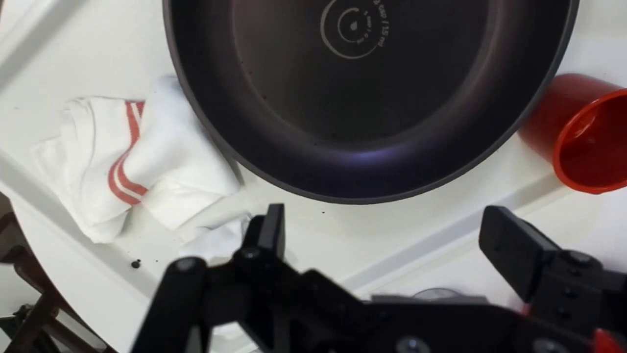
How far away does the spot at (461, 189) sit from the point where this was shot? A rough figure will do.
42 centimetres

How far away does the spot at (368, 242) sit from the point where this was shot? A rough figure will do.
46 centimetres

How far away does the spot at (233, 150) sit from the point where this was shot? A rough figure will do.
33 centimetres

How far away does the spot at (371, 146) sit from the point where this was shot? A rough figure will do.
38 centimetres

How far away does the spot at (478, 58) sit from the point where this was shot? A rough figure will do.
33 centimetres

